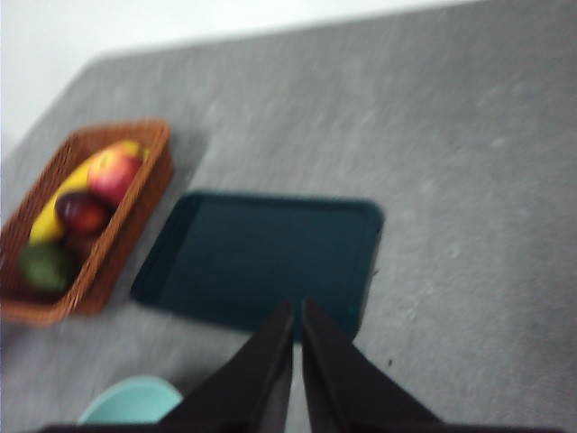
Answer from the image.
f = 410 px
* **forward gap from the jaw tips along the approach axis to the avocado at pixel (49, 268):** 30.6cm
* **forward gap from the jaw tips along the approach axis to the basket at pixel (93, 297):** 28.3cm
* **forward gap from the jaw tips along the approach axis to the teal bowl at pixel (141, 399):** 16.6cm
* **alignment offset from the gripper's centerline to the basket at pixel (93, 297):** left 22.3cm / down 17.5cm
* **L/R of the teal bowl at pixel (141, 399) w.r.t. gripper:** left
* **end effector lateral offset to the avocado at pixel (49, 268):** left 27.9cm
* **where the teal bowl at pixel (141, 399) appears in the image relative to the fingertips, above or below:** below
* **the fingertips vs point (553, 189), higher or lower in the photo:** lower
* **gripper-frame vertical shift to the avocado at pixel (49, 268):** down 15.1cm
